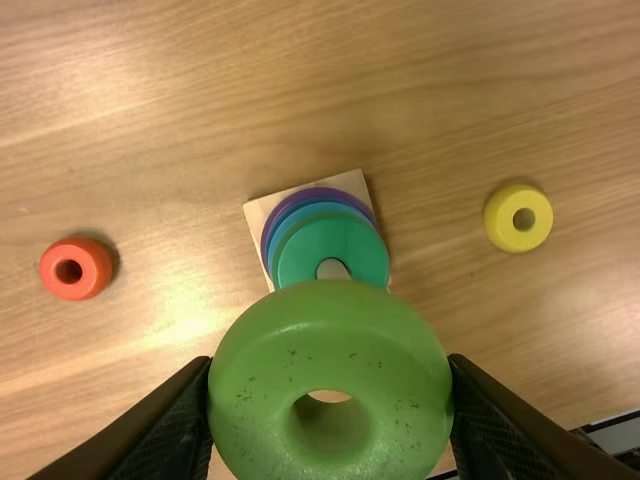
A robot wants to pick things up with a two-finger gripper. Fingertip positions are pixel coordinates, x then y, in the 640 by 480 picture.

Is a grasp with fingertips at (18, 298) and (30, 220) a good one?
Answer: No

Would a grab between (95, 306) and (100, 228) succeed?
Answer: Yes

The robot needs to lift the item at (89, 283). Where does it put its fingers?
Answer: [[61, 224], [104, 307]]

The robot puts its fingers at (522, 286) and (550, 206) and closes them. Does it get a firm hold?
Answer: No

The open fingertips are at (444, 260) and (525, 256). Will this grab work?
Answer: No

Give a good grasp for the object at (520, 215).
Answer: [[501, 262], [521, 171]]

